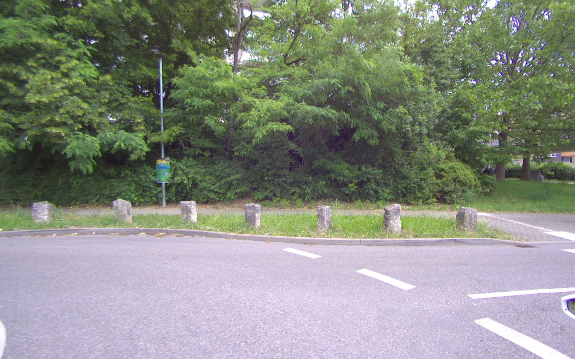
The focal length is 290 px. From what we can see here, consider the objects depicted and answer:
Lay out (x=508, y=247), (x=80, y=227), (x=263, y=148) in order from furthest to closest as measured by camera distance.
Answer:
1. (x=263, y=148)
2. (x=80, y=227)
3. (x=508, y=247)

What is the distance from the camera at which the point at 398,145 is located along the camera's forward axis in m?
14.8

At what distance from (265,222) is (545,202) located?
1339 centimetres

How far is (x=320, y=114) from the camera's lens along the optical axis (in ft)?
37.4

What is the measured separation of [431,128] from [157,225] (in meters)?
13.2

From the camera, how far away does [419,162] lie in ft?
46.9

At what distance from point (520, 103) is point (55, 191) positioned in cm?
2016

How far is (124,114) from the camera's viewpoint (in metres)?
11.4

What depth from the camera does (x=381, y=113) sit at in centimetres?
1146

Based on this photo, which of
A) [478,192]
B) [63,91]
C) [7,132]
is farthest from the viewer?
[478,192]

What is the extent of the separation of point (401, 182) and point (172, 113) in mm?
10753

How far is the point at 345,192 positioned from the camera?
13.3 meters

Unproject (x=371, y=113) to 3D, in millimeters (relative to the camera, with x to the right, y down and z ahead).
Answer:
(3105, -2467, 11139)

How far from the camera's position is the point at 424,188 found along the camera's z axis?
1311cm

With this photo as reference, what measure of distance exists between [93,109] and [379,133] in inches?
429

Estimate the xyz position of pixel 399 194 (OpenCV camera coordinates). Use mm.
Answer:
(4993, 544, 13446)

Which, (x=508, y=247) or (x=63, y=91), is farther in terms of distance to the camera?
(x=63, y=91)

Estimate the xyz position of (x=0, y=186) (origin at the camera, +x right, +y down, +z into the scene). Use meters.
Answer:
(-11.28, 0.17, 11.48)

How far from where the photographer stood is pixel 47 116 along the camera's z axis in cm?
889

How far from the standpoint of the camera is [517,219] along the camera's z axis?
9.84m

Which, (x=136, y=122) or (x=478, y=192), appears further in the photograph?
(x=478, y=192)

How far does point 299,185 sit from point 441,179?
628 centimetres

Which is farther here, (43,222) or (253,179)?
(253,179)
